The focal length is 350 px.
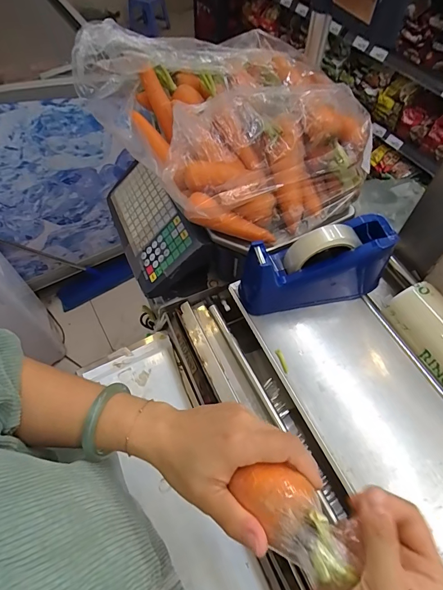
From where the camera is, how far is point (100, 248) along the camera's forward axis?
1.582m

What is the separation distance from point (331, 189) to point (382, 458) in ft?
1.236

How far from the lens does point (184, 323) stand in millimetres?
506

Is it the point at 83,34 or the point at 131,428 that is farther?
the point at 83,34

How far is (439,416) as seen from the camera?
1.417 ft

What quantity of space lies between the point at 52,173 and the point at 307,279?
1.119 meters

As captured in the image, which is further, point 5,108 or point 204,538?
point 5,108

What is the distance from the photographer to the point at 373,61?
1523 mm

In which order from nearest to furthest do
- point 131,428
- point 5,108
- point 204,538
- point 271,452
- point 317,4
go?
point 271,452 → point 131,428 → point 204,538 → point 317,4 → point 5,108

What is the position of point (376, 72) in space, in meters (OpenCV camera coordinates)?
(0.680, -0.973, 1.529)

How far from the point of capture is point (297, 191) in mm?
529

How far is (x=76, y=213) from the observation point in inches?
54.69

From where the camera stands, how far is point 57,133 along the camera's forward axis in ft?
3.728

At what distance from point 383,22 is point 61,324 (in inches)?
60.48

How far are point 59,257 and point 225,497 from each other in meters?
1.479

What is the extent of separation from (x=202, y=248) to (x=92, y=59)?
0.298 m

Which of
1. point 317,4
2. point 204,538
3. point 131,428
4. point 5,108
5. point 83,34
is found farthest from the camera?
point 5,108

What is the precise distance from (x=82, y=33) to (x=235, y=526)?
56.9 cm

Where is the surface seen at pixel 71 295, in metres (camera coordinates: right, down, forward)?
(-0.700, 0.004, 1.626)

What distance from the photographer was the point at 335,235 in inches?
17.20

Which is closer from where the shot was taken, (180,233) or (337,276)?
(337,276)

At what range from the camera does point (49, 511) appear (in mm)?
219

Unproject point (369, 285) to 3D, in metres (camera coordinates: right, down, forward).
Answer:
(0.219, -0.014, 0.516)
